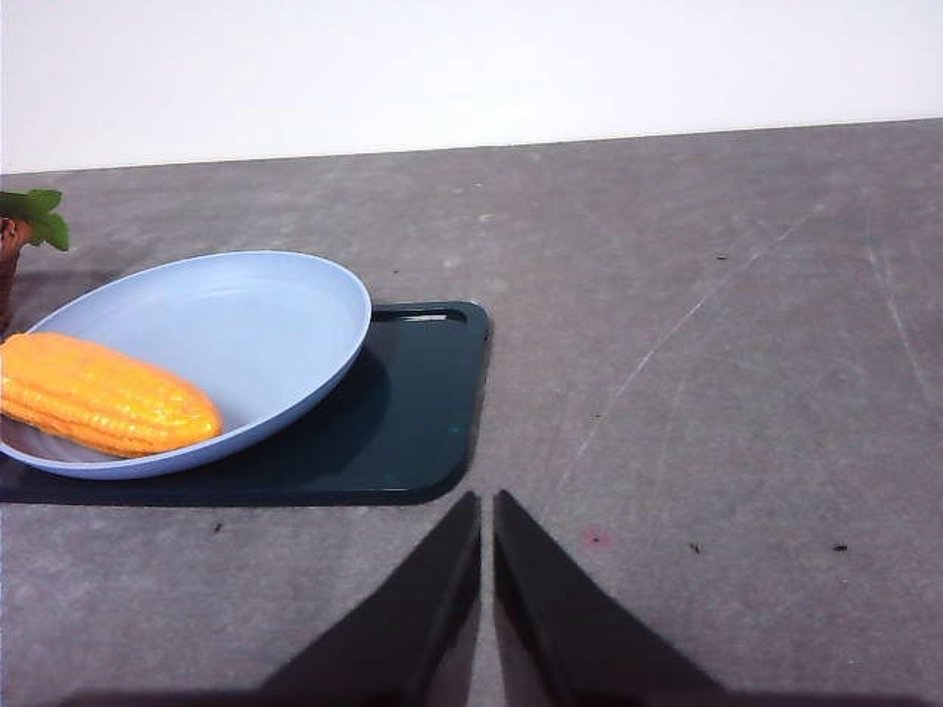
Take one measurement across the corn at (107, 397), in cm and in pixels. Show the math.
True span ≈ 4.6 cm
Endpoints: (90, 447), (123, 354)
Span in the image = √((123 − 90)² + (447 − 354)²) = 99 px
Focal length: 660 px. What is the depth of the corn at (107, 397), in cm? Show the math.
Distance = focal length × true span / span in the image = 660 × 4.6 / 99 = 30.7 cm
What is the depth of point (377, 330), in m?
0.409
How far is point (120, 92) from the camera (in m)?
0.703
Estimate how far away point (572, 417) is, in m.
0.327
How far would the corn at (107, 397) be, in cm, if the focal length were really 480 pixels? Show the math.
Distance = focal length × true span / span in the image = 480 × 4.6 / 99 = 22.3 cm
